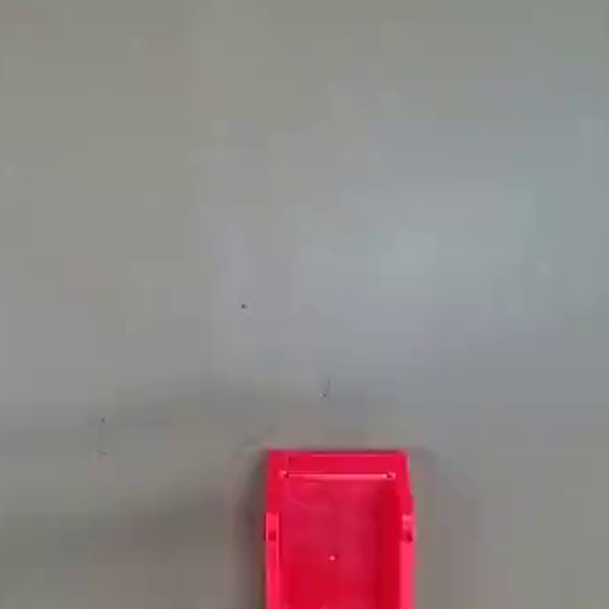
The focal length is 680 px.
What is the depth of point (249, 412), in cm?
57.5
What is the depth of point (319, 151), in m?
0.547
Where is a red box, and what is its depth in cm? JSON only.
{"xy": [336, 569], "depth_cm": 58.0}
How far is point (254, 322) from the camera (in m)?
0.565
